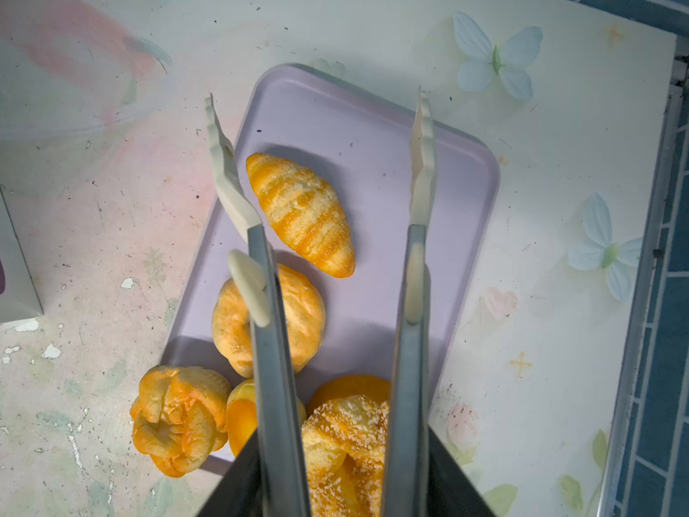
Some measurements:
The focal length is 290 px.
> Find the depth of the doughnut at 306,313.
27.7 cm
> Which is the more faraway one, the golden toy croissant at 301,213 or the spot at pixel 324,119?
The spot at pixel 324,119
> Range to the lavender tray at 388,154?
32.2 cm
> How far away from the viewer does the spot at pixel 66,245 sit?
28.9 cm
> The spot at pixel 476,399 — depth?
31.8 cm
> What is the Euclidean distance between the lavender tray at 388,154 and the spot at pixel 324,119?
7.6 cm
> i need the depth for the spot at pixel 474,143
32.4 cm
